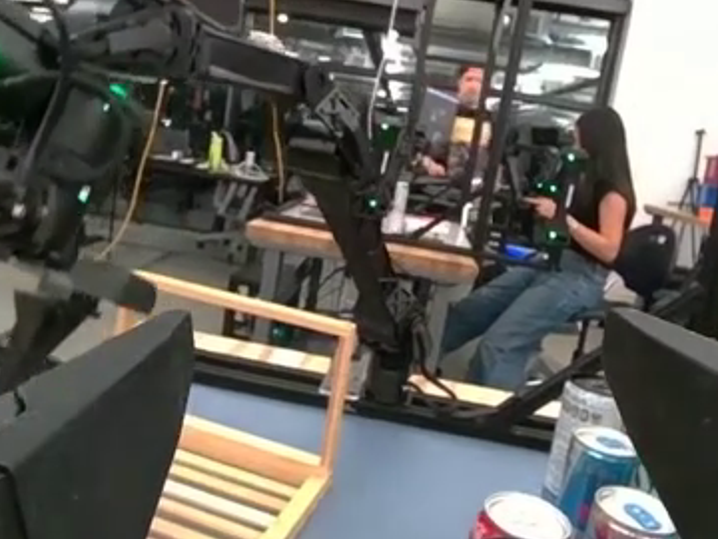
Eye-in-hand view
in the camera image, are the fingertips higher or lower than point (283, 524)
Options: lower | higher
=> higher
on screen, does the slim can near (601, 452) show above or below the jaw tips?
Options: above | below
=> below
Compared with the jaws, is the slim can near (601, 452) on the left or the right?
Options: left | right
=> right
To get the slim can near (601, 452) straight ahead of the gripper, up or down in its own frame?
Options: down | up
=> down
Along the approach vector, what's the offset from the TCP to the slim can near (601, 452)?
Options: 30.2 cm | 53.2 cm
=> 30.2 cm
